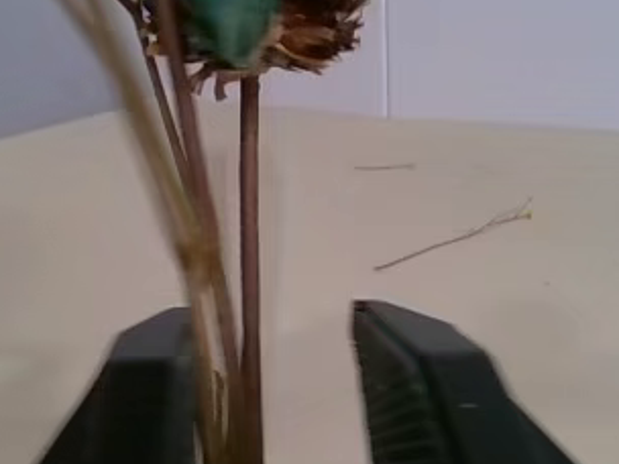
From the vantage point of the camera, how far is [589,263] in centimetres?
40.1

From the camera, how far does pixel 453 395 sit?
74mm

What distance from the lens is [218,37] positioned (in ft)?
0.35

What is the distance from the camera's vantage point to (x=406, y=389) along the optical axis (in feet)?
0.26

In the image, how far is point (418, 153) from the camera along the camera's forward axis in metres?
0.61

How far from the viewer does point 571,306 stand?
358 millimetres
